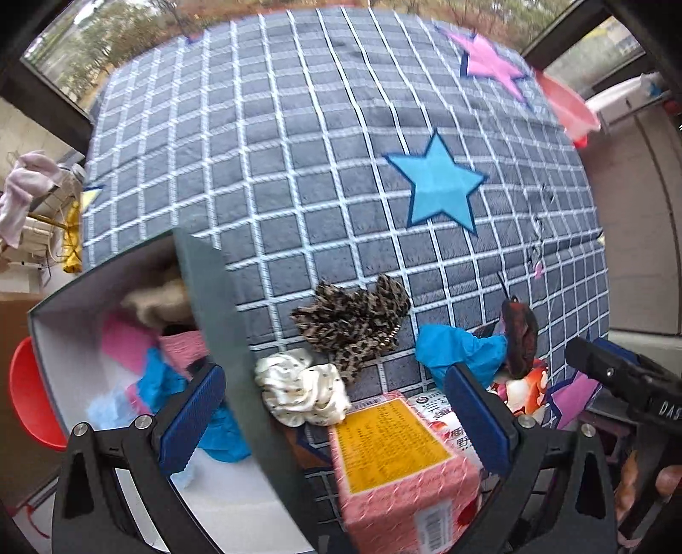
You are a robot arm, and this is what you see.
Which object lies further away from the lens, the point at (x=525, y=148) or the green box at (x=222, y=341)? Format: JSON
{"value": "point at (x=525, y=148)"}
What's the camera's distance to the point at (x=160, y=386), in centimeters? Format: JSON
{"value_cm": 17.6}
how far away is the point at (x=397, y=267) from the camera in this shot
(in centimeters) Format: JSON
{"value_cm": 24.7}
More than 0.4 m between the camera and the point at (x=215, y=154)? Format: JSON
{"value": false}
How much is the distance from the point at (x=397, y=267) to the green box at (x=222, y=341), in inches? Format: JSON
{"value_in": 6.6}
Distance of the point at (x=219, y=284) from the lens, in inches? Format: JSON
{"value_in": 7.9}
